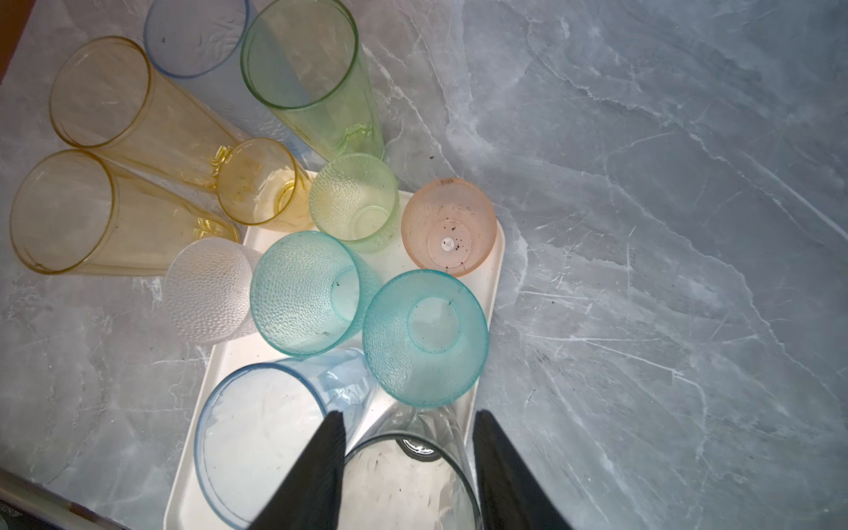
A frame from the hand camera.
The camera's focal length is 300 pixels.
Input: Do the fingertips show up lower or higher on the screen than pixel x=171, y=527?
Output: higher
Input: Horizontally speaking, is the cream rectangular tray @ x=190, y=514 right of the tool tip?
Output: nope
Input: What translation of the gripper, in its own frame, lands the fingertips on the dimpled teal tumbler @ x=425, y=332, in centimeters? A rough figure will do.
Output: right: 1 centimetre, then down: 4 centimetres, then forward: 9 centimetres
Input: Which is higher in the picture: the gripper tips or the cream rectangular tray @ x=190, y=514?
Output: the gripper tips
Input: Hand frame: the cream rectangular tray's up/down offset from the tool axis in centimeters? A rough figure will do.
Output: down: 27 centimetres
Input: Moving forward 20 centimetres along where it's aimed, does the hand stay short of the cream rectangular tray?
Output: nope
